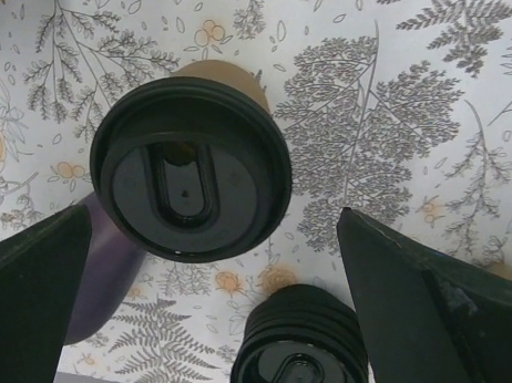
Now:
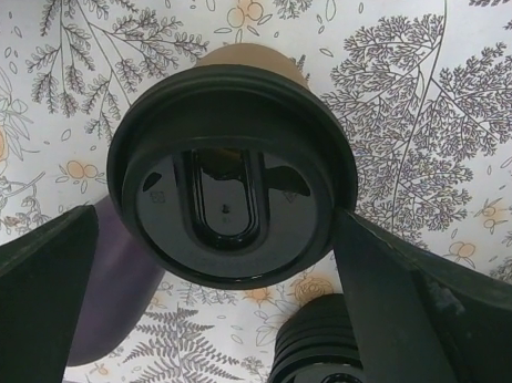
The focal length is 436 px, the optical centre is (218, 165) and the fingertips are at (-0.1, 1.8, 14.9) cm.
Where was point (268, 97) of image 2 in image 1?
[218, 103]
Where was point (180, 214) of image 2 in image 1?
[147, 197]
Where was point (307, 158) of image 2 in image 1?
[246, 152]
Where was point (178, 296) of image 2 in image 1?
[158, 287]
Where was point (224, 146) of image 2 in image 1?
[180, 140]
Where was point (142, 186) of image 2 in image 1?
[116, 174]
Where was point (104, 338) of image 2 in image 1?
[88, 317]
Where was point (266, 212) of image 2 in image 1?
[217, 196]
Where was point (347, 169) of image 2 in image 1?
[282, 164]
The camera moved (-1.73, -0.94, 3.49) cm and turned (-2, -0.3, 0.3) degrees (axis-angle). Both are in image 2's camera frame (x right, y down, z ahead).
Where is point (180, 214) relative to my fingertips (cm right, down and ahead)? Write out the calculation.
In image 1: (147, 197)
Lens distortion: small
Without the rotation = (147, 197) rotated by (2, 0.3, -0.3) degrees = (150, 182)
Parallax in y = 182 - 214 = -32 px
Pixels from centre = 182 - 165 = 17 px
Depth = (focal length * move down - pixels from centre * move ahead) / parallax = (436 * (-0.94) - 17 * 3.49) / (-32) = (-409.84 - 59.33) / (-32) = -469.17 / (-32) = 14.7 cm
Right of the camera = (x - centre x) * depth / focal length = (180 - 218) * 14.7 / 436 = -1.3 cm
Down from the camera = (y - centre y) * depth / focal length = (214 - 165) * 14.7 / 436 = 1.7 cm
Offset = (right, down, depth) - fingertips = (-1.3, 1.7, 14.7) - (-0.1, 1.8, 14.9) = (-1.2, -0.1, -0.2) cm
Is that point where the fingertips would close? yes
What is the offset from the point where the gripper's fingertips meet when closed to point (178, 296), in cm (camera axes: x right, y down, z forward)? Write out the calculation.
In image 1: (158, 287)
Lens distortion: small
Without the rotation = (158, 287) rotated by (2, 0.3, -0.3) degrees = (161, 271)
Parallax in y = 271 - 296 = -25 px
Pixels from centre = 271 - 165 = 106 px
Depth = (focal length * move down - pixels from centre * move ahead) / parallax = (436 * (-0.94) - 106 * 3.49) / (-25) = (-409.84 - 369.94) / (-25) = -779.78 / (-25) = 31.2 cm
Right of the camera = (x - centre x) * depth / focal length = (178 - 218) * 31.2 / 436 = -2.9 cm
Down from the camera = (y - centre y) * depth / focal length = (296 - 165) * 31.2 / 436 = 9.4 cm
Offset = (right, down, depth) - fingertips = (-2.9, 9.4, 31.2) - (-0.1, 1.8, 14.9) = (-2.8, 7.6, 16.3) cm
Is that point where the fingertips would close? no
